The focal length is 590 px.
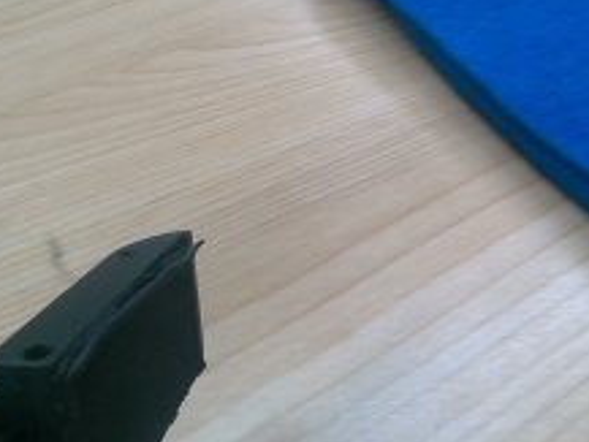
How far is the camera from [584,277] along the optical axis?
149mm

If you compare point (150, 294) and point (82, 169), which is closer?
point (150, 294)

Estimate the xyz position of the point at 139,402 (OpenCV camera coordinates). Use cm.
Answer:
(-2.0, 2.4, 8.0)

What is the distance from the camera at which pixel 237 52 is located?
0.215m

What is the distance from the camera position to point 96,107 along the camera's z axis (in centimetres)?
20.5

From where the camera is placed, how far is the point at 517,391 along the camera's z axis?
0.441ft

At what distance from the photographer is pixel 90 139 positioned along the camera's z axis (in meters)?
0.196

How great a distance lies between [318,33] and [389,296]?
11.1cm

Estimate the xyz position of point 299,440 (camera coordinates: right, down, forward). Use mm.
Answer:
(2, 50, 135)

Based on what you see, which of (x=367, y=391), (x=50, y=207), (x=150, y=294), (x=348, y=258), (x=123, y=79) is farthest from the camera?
(x=123, y=79)

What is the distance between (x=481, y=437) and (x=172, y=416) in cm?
7.6

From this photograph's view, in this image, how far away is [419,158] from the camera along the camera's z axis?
0.588 feet

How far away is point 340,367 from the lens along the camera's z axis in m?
0.144

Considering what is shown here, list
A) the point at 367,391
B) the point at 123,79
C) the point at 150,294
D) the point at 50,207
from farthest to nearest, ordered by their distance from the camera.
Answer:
the point at 123,79
the point at 50,207
the point at 367,391
the point at 150,294

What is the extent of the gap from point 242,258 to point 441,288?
0.178ft

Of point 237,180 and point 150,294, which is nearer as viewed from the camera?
point 150,294

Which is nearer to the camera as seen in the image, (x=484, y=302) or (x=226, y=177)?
(x=484, y=302)

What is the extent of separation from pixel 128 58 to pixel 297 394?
138 mm

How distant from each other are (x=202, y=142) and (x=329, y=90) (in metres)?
0.046

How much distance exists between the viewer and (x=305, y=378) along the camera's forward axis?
5.63 inches

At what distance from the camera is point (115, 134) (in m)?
0.197

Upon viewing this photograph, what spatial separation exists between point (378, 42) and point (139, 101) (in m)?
0.085

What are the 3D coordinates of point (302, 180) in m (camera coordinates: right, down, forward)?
(0.003, -0.012, 0.178)
